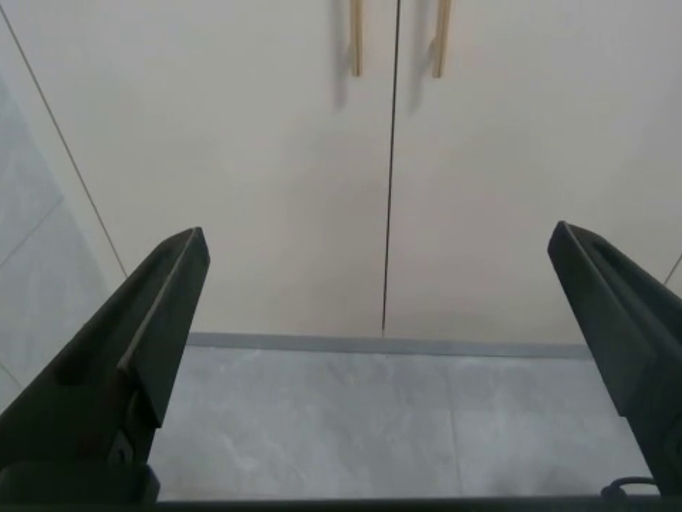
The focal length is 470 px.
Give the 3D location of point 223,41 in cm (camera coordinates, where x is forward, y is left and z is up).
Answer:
(46.6, 11.9, 21.7)

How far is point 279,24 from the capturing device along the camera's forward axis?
1.483ft

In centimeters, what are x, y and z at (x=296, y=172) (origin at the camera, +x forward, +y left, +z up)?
(56.5, 5.5, 10.1)

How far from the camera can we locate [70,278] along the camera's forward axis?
0.628m

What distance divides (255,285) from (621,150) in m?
0.515

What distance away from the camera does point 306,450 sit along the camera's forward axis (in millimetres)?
749

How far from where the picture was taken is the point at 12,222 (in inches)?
20.83

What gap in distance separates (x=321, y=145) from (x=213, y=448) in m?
0.533

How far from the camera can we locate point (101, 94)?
514mm

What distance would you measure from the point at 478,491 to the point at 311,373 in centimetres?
34.2

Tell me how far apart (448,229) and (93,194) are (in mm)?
473

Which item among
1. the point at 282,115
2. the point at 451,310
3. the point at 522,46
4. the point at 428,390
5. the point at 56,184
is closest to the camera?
the point at 522,46

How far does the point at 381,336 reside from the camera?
2.523ft

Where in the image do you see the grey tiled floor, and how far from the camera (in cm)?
[320, 427], 77.6 cm

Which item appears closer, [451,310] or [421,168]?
[421,168]

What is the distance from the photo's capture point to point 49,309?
0.591 m

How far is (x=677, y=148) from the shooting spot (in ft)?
1.642

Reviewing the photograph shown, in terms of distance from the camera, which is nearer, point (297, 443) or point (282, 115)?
point (282, 115)
